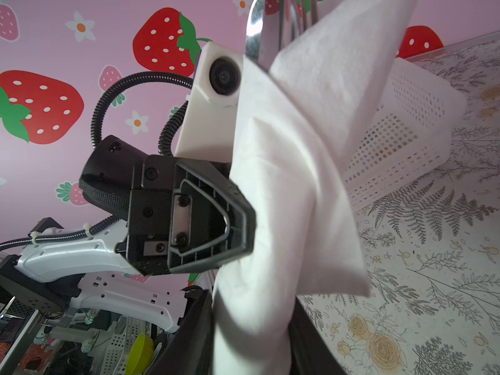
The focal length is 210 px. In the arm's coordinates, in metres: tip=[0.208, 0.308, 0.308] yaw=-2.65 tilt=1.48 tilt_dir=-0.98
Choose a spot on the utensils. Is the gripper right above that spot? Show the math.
Utensils: at (271, 32)
Going straight down, the gripper lands: below the image
Error right in the image ≈ 0.076 m
Error up in the image ≈ 0.046 m
Image right, in the arm's axes = (cos(yaw), sin(yaw)) = (cos(-2.65), sin(-2.65)) = (-0.882, -0.472)
Image up, in the arm's axes = (-sin(yaw), cos(yaw)) = (0.472, -0.882)
Move = error right * image right + error up * image up = 0.076 * (-0.882, -0.472) + 0.046 * (0.472, -0.882) = (-0.045, -0.076) m
Target = tip + move = (0.208, 0.308) + (-0.045, -0.076) = (0.163, 0.232) m
Length of the move = sqrt((-0.045)^2 + (-0.076)^2) = 0.088 m
Lined up (within 0.02 m)? 0.088 >= 0.02, so no
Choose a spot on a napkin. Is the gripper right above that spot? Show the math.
Napkin: at (274, 194)
Going straight down, the gripper lands: below the image
Error right in the image ≈ 0.044 m
Error up in the image ≈ 0.007 m
Image right, in the arm's axes = (cos(yaw), sin(yaw)) = (cos(-2.65), sin(-2.65)) = (-0.882, -0.472)
Image up, in the arm's axes = (-sin(yaw), cos(yaw)) = (0.472, -0.882)
Move = error right * image right + error up * image up = 0.044 * (-0.882, -0.472) + 0.007 * (0.472, -0.882) = (-0.036, -0.027) m
Target = tip + move = (0.208, 0.308) + (-0.036, -0.027) = (0.172, 0.281) m
Length of the move = sqrt((-0.036)^2 + (-0.027)^2) = 0.045 m
Lined up (within 0.02 m)? 0.045 >= 0.02, so no
